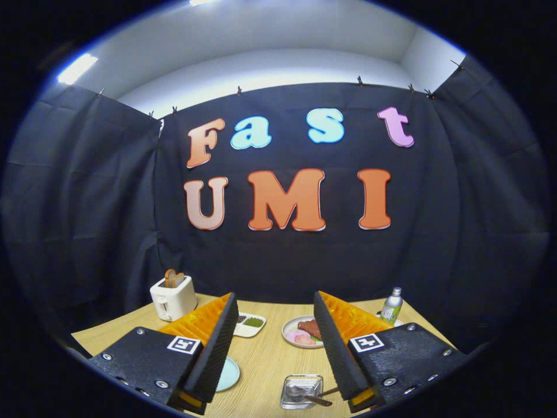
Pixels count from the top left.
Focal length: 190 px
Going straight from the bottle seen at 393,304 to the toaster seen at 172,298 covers 74 centimetres.
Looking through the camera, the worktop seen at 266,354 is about 40 centimetres away.
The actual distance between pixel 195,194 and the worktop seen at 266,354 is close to 97 centimetres.
